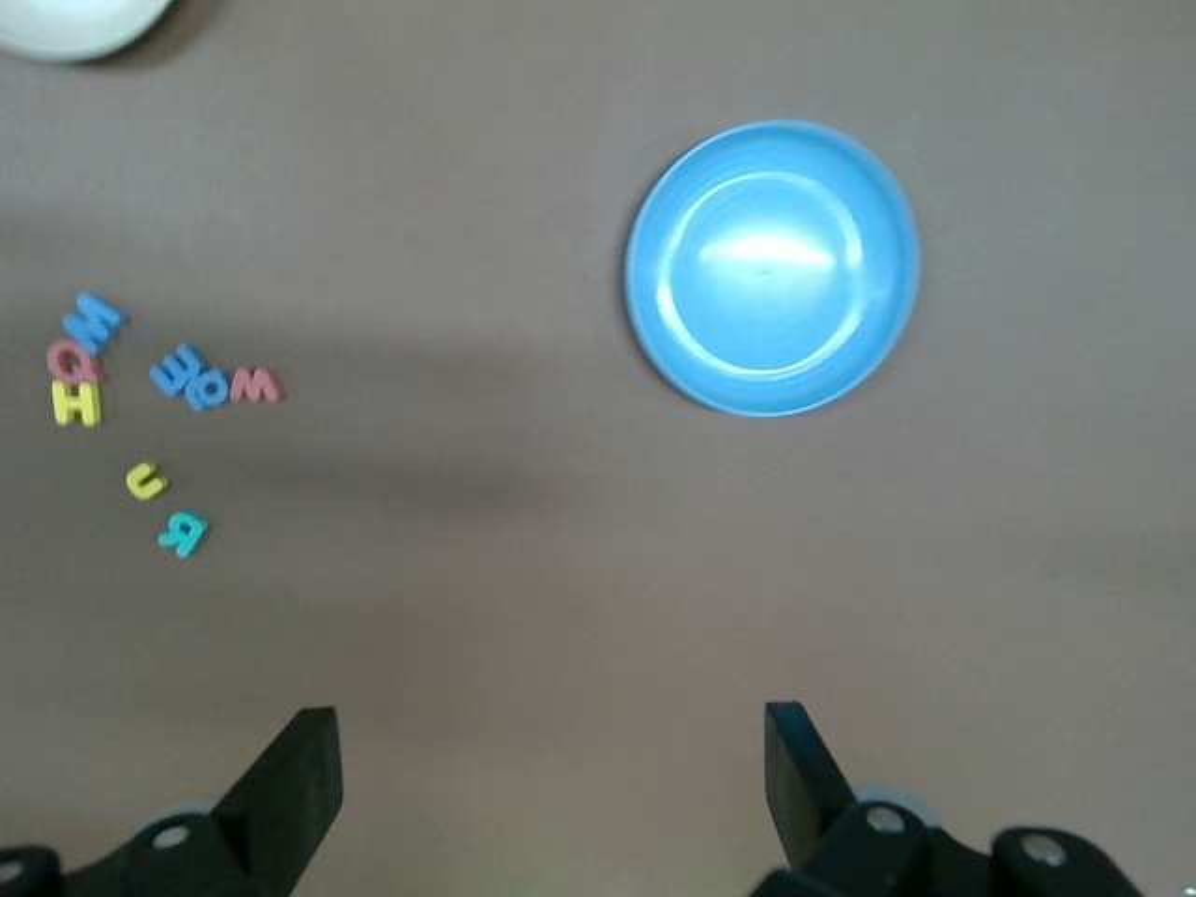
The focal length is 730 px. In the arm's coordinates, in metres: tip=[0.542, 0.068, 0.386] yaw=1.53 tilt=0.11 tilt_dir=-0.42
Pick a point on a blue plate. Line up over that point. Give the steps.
Blue plate: at (770, 268)
Where the gripper would land: (602, 420)
Offset right in the image ≈ 0.121 m
Offset up in the image ≈ 0.109 m
Image right, in the arm's axes = (cos(yaw), sin(yaw)) = (cos(1.53), sin(1.53)) = (0.041, 0.999)
Image up, in the arm's axes = (-sin(yaw), cos(yaw)) = (-0.999, 0.041)
Move = offset right × image right + offset up × image up = 0.121 × (0.041, 0.999) + 0.109 × (-0.999, 0.041) = (-0.104, 0.125) m
Target = tip + move = (0.542, 0.068) + (-0.104, 0.125) = (0.438, 0.193) m
Length of the move = √((-0.104)² + 0.125²) = 0.163 m
Lined up already (within 0.02 m)? 0.163 ≥ 0.02, so no
